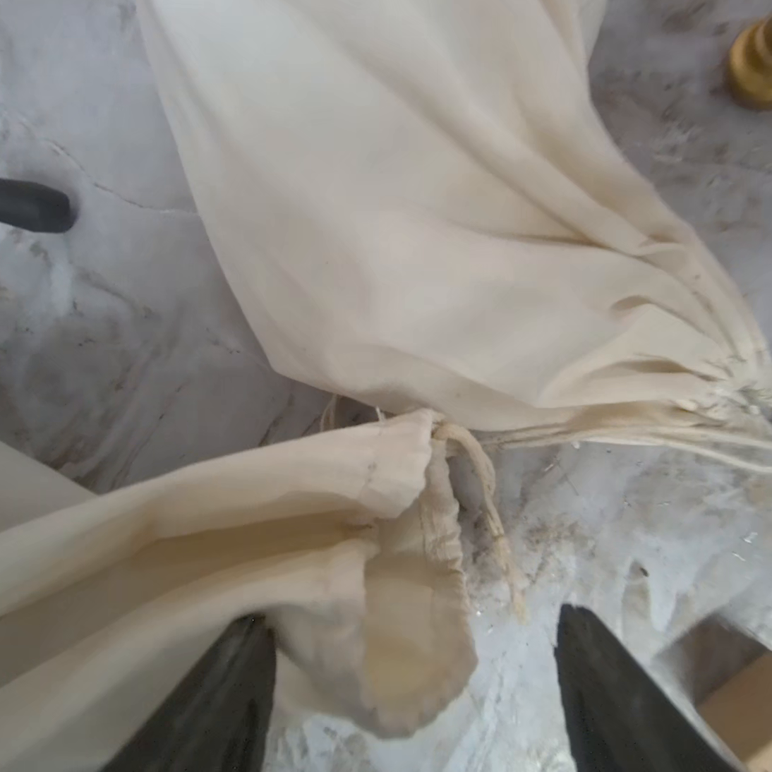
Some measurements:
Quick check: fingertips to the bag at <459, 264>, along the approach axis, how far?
4.8 cm.
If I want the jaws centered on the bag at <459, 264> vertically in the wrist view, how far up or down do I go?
Up: 5.7 cm.
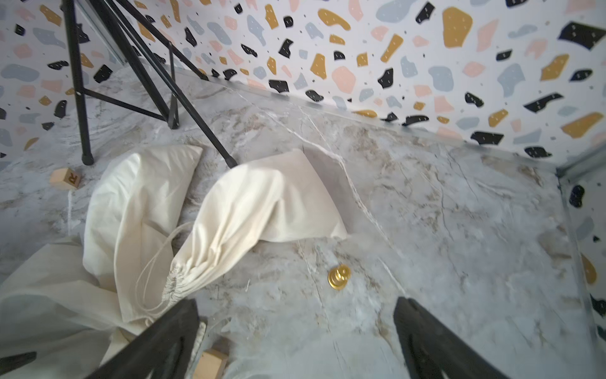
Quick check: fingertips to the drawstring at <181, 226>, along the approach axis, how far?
25.4 cm.
